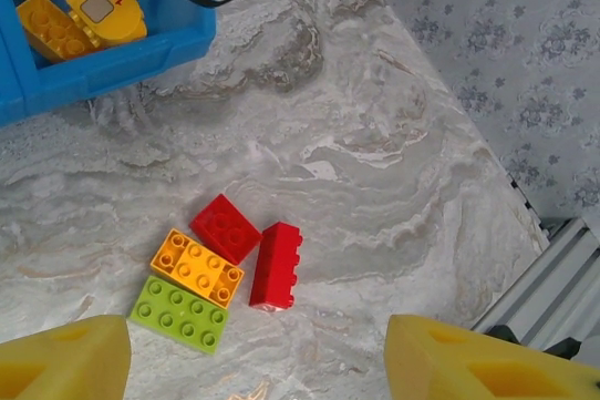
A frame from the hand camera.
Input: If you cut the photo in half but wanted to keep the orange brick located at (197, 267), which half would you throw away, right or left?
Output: right
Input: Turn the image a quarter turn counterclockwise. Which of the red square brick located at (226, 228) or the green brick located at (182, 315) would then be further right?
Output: the green brick
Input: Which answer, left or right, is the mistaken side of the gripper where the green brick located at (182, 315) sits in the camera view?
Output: right
